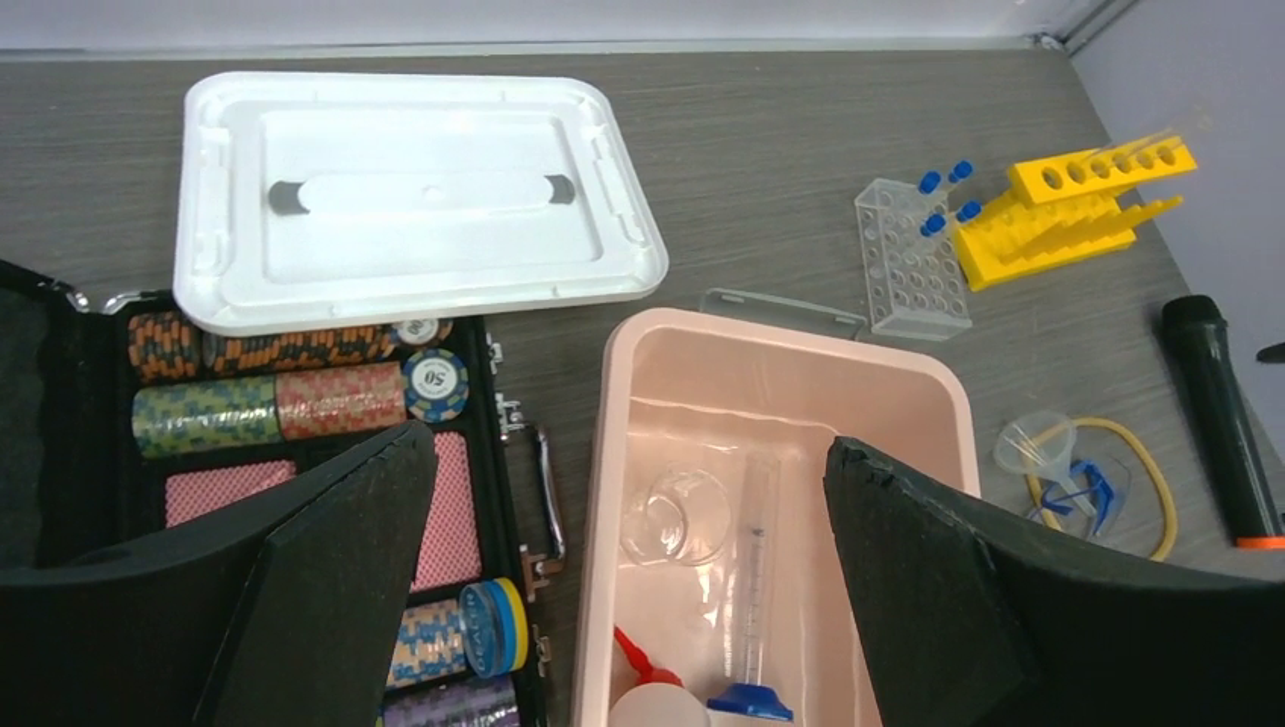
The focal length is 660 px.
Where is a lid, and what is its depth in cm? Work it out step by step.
Position in the image: (394, 197)
Edge pixels: (179, 204), (646, 204)
Size in the image = 646 - 179 = 467 px
Real size ≈ 29.5 cm
Depth = focal length * real size / size in the image = 660 * 29.5 / 467 = 41.7 cm
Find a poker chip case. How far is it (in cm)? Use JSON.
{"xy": [87, 483], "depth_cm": 33.2}
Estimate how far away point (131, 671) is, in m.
0.061
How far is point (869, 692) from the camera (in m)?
0.403
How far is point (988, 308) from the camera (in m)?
0.605
